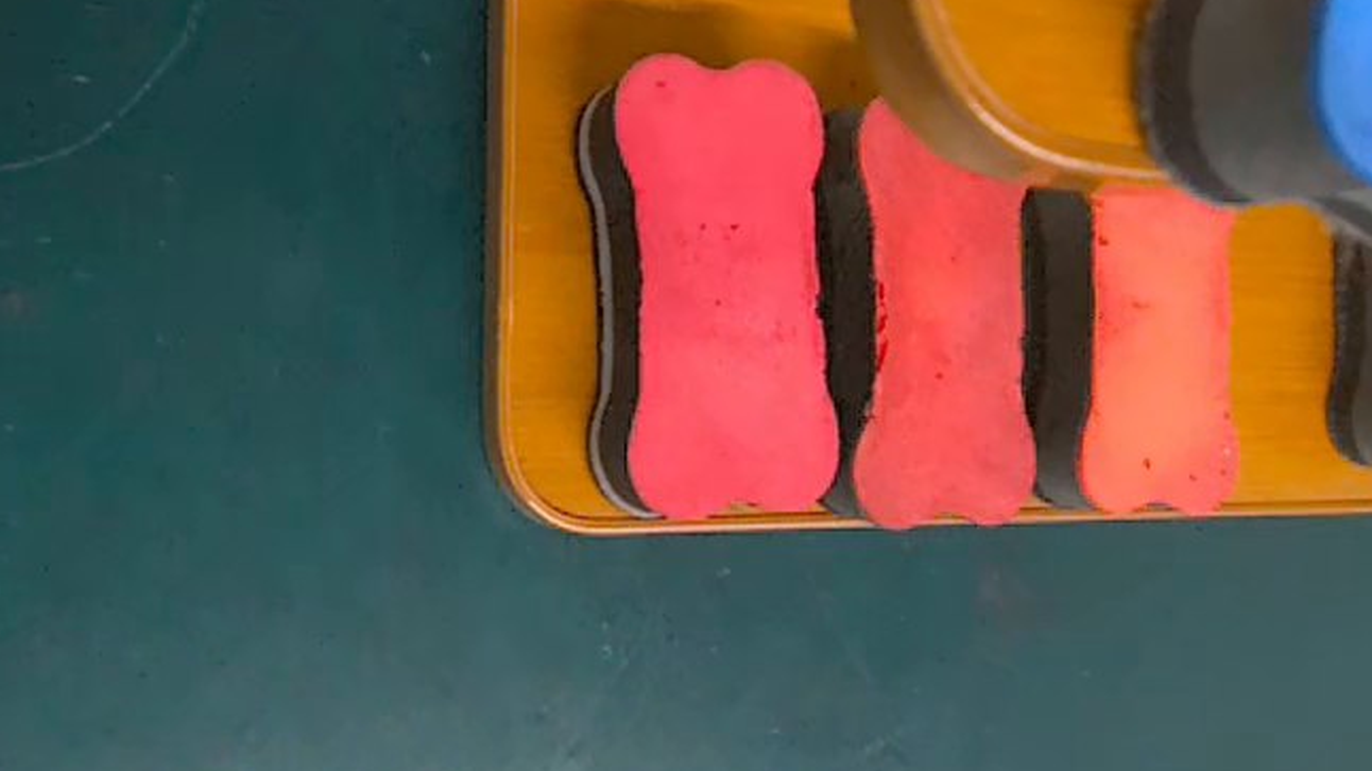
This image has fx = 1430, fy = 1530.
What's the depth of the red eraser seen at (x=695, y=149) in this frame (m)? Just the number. 0.233
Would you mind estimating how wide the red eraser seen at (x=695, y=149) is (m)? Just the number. 0.036
